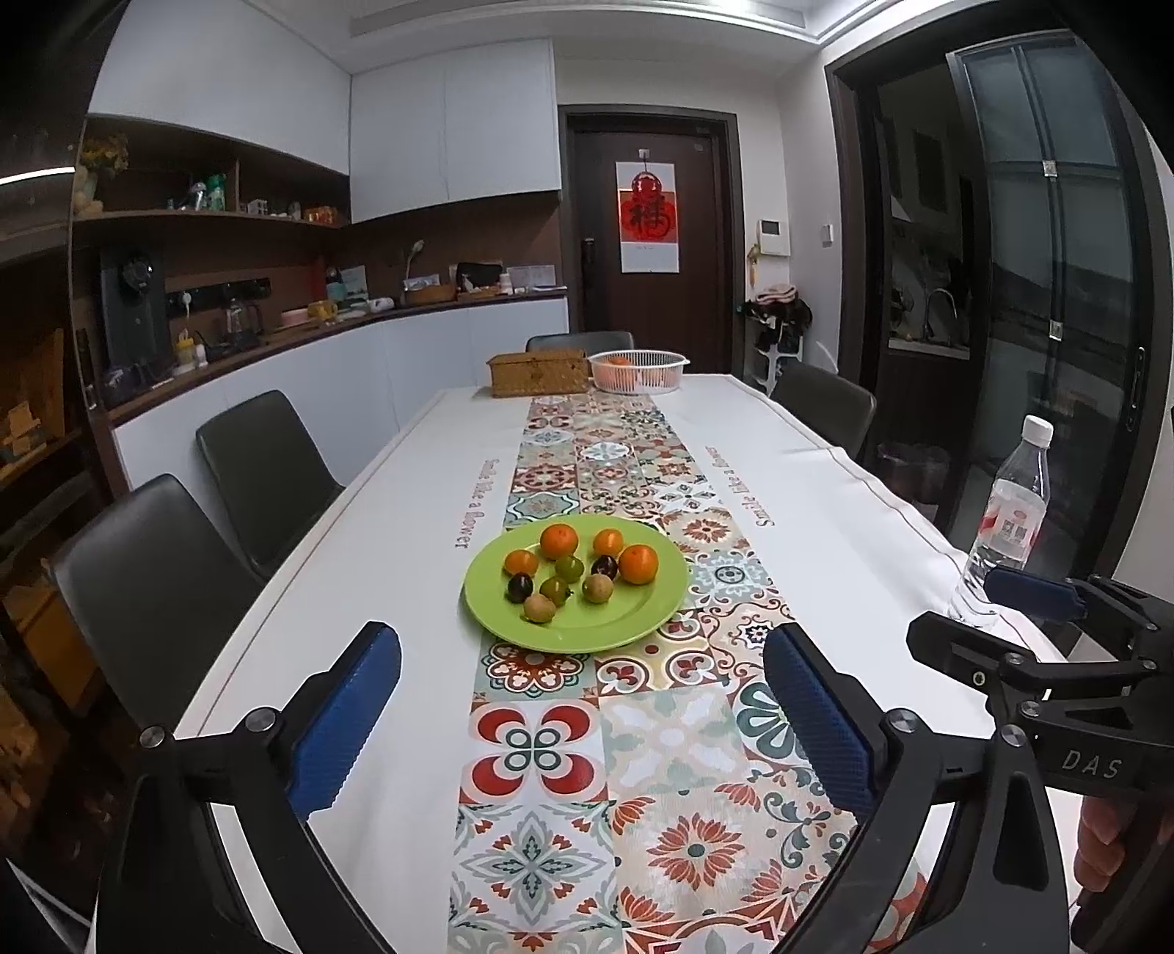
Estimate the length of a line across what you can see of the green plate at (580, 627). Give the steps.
True size ≈ 21.7 cm
Edges: (464, 584), (687, 584)
Apparent size = 687 - 464 = 223 px
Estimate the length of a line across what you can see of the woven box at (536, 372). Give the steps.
True size ≈ 25.2 cm
Edges: (491, 375), (587, 370)
Apparent size = sqrt((587 - 491)^2 + (375 - 370)^2) = 96 px
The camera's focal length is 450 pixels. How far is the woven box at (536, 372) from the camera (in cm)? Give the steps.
Distance from the camera = focal length * true size / apparent size = 450 * 25.2 / 96 = 118.1 cm
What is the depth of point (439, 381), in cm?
203.7
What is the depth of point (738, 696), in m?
0.31
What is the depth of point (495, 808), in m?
0.24
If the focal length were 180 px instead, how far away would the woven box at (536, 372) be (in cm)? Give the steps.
Distance from the camera = focal length * true size / apparent size = 180 * 25.2 / 96 = 47.2 cm
